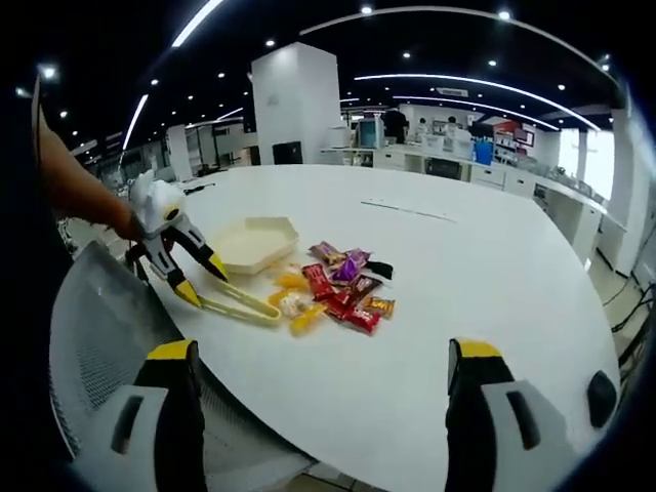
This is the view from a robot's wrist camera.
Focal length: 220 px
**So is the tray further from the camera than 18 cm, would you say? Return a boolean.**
true

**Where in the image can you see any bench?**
(441, 267)

